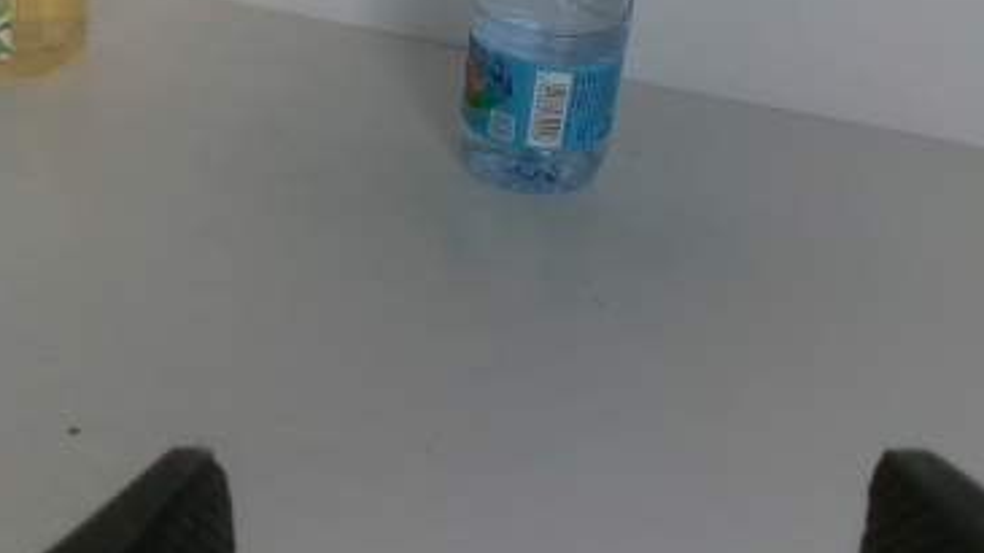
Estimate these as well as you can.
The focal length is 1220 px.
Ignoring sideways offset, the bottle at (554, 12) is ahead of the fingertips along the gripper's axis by 38.0 cm.
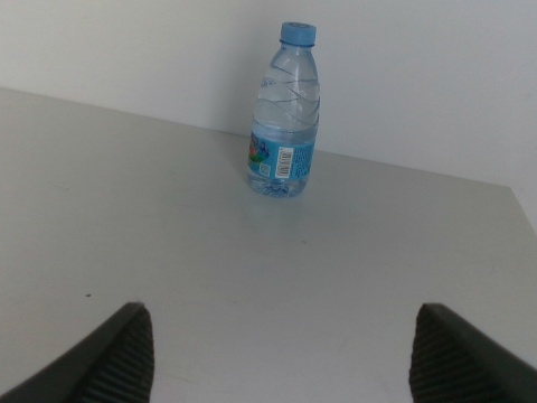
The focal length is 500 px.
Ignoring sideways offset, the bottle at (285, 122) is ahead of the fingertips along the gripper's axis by 38.1 cm.
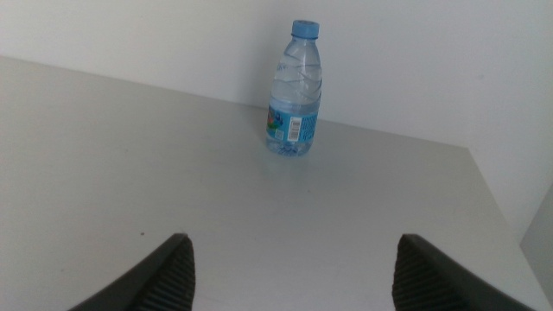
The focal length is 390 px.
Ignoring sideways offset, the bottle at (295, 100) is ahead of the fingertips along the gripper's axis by 38.0 cm.
